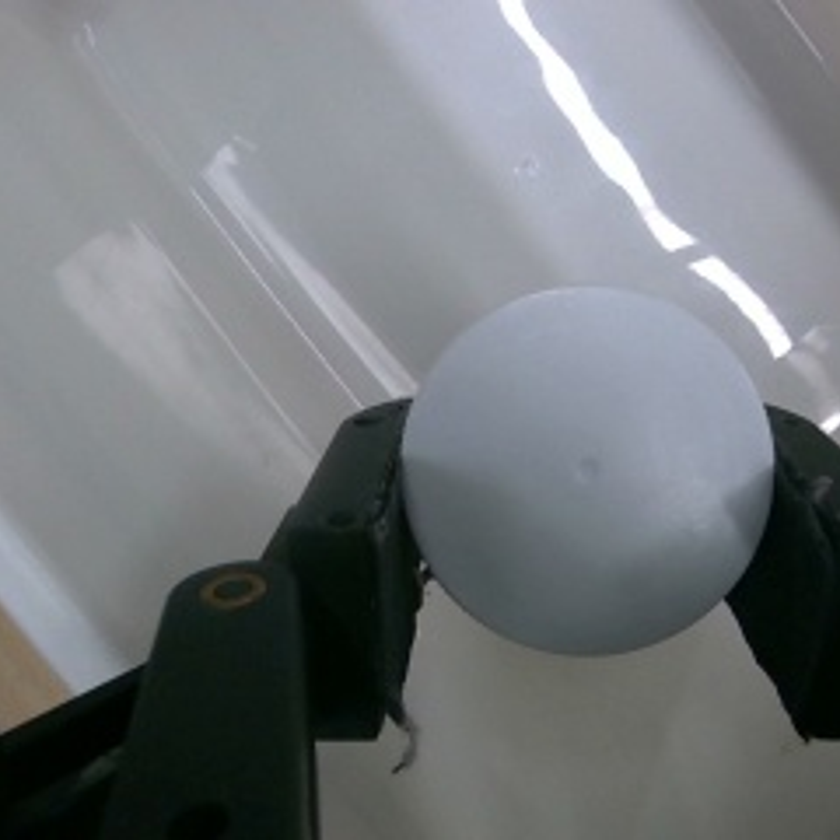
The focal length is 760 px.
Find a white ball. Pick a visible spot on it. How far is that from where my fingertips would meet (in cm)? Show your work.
Where the fingertips would meet: at (569, 478), depth: about 11.2 cm
White ball: at (589, 446), depth: about 8.5 cm
Forward = object depth - fingertip depth = 8.5 - 11.2 = -2.7 cm
Right of the fingertips: about 0.0 cm
Down from the fingertips: about -0.6 cm
Distance = sqrt(forward^2 + right^2 + down^2) = sqrt((-2.7)^2 + 0.0^2 + (-0.6)^2) = 2.8 cm
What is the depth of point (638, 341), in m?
0.089
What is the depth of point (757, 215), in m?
0.199
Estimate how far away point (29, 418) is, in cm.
21.4
